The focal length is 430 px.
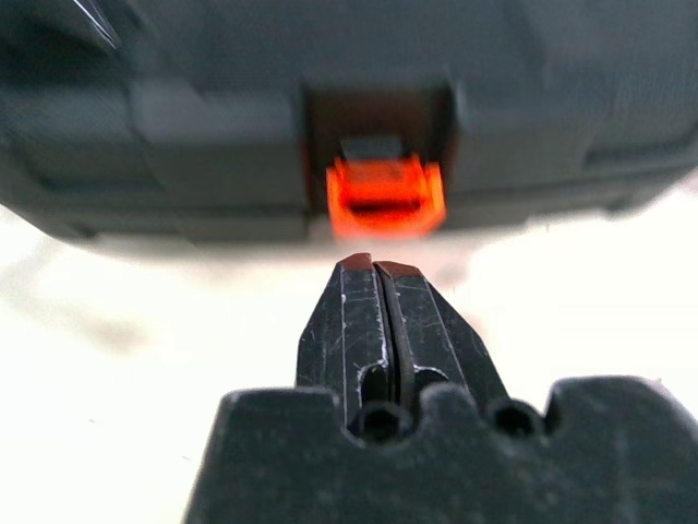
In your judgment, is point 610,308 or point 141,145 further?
point 610,308

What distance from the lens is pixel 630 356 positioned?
0.466 feet

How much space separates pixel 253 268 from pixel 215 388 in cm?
4.3

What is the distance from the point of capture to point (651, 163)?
0.415 feet

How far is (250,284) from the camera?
0.151 m

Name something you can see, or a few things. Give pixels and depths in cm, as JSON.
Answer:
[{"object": "latch", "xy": [386, 197], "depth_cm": 11.5}]

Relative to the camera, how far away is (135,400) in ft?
0.430

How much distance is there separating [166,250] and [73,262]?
0.033 m

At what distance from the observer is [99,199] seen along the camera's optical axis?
0.119 metres

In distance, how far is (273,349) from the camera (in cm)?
14.0

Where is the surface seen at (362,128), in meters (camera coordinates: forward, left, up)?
(0.106, -0.004, 0.032)

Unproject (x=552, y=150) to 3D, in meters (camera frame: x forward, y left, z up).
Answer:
(0.115, -0.055, 0.029)

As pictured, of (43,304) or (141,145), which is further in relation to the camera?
(43,304)

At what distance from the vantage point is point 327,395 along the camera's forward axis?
0.052 m

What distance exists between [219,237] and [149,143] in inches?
1.72

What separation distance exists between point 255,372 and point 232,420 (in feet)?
0.301

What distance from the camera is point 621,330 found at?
14.7cm

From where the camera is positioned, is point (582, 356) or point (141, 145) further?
point (582, 356)
